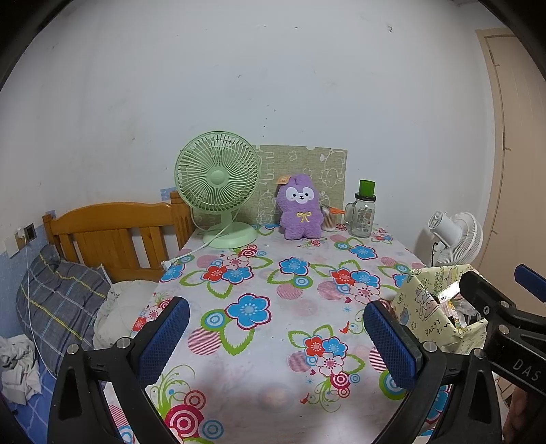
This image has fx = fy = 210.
Prompt: In the camera image, which way does the gripper travel when it goes straight from the green lid seen at <367, 188> over to the green fan seen at <217, 170>: right or left?
Response: left

Prompt: When passing the green lid seen at <367, 188> over to the green fan seen at <217, 170>, does the object travel leftward in the photo?
Response: yes

